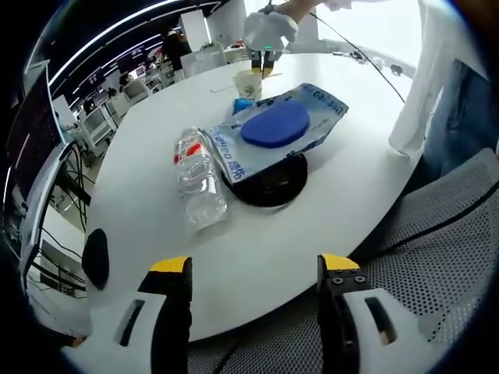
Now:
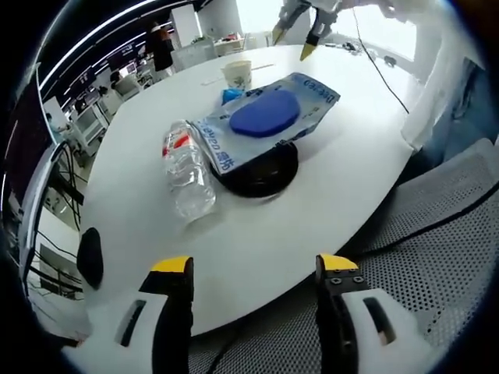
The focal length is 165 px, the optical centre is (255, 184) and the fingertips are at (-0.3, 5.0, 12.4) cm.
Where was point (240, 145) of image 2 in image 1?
[251, 155]
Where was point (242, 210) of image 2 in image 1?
[252, 219]
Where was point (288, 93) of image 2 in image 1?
[297, 104]
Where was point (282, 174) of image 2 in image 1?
[292, 184]
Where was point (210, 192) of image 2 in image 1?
[221, 201]
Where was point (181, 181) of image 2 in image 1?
[193, 188]
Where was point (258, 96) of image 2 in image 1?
[269, 106]
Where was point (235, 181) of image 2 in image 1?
[246, 190]
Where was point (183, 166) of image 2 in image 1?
[196, 174]
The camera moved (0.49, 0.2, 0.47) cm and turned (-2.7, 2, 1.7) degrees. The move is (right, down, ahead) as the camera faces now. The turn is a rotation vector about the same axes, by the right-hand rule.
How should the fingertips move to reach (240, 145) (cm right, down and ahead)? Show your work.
Same point in image 1: (251, 155)
Lens distortion: small
With the camera's turn undone = (251, 155) rotated by (2.7, -2, -1.7) degrees = (244, 147)
Disparity in x = 244 - 240 = 4 px, too small to triangulate
Estimated depth ≈ 20.3 cm
Right of the camera = (x - centre x) · depth / focal length = (240 - 255) · 20.3 / 165 = -1.8 cm
Down from the camera = (y - centre y) · depth / focal length = (145 - 184) · 20.3 / 165 = -4.8 cm
From the fingertips = (right, down, depth) - fingertips = (-1.8, -4.8, 20.3) - (-0.3, 5.0, 12.4) = (-1.5, -9.8, 7.9) cm
Would closing now pinch that exact spot? no
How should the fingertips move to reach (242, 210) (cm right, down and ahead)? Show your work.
Same point in image 1: (252, 219)
Lens distortion: small
With the camera's turn undone = (252, 219) rotated by (2.7, -2, -1.7) degrees = (247, 211)
Disparity in x = 247 - 242 = 5 px, too small to triangulate
Estimated depth ≈ 17.8 cm
Right of the camera = (x - centre x) · depth / focal length = (242 - 255) · 17.8 / 165 = -1.4 cm
Down from the camera = (y - centre y) · depth / focal length = (210 - 184) · 17.8 / 165 = 2.8 cm
From the fingertips = (right, down, depth) - fingertips = (-1.4, 2.8, 17.8) - (-0.3, 5.0, 12.4) = (-1.1, -2.2, 5.4) cm
Would closing now pinch that exact spot? no
